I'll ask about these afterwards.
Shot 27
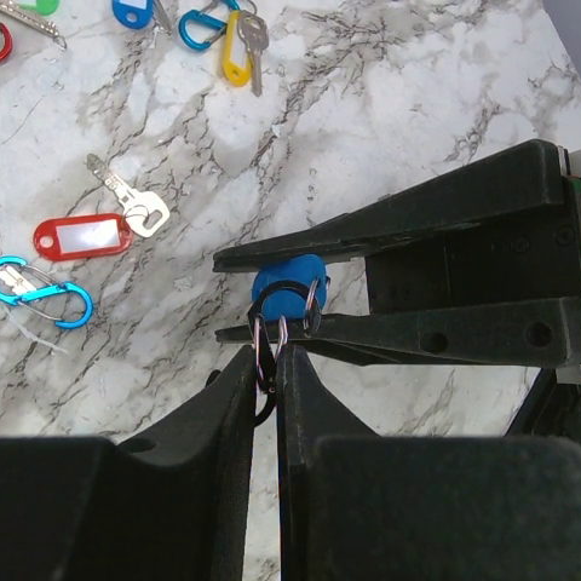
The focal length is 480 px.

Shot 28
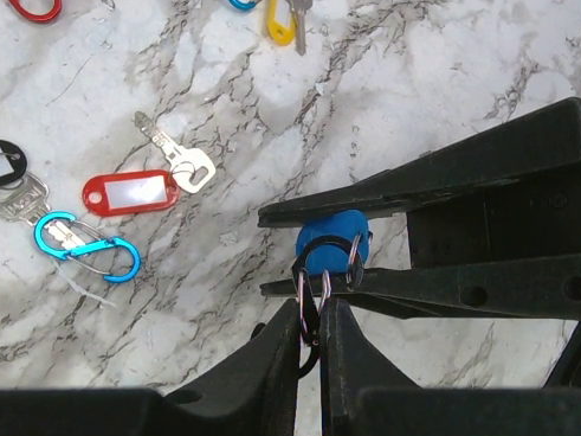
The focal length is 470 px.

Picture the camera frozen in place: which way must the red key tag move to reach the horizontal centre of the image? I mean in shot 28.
right
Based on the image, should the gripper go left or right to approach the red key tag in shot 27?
left
